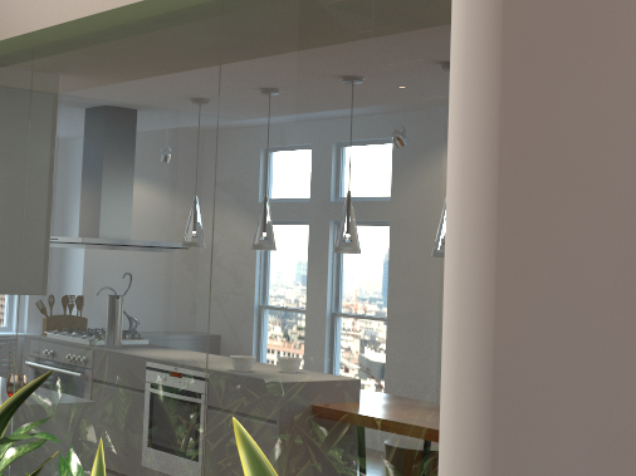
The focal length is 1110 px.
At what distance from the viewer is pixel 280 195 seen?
306 cm

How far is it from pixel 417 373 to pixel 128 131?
4.78ft

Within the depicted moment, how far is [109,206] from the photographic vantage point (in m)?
3.71

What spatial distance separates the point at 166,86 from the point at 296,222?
778mm

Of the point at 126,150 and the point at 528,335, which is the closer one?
the point at 528,335

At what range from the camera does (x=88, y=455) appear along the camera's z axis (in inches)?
147

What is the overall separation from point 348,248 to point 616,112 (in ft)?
5.40

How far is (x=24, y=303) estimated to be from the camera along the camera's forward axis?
4.13m

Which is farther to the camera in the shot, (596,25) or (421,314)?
(421,314)

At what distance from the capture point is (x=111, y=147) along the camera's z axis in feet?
12.2

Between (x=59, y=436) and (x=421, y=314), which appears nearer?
(x=421, y=314)

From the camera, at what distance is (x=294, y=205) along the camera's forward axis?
3016mm

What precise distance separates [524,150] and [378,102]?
1.55 meters

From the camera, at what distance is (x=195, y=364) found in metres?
3.31

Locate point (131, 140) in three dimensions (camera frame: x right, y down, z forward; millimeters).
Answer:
(-615, -323, 3631)

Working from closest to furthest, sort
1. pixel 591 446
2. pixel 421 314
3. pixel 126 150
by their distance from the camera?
pixel 591 446
pixel 421 314
pixel 126 150

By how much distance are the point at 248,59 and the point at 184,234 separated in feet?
1.90

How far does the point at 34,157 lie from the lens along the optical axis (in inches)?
162

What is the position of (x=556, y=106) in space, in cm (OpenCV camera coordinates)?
(26, -15, 125)

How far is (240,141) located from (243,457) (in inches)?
45.0

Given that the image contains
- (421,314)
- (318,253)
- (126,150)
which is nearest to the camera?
(421,314)

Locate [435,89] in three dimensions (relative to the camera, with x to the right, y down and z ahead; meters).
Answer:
(0.28, -0.35, 2.66)

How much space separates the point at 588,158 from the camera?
4.07 feet
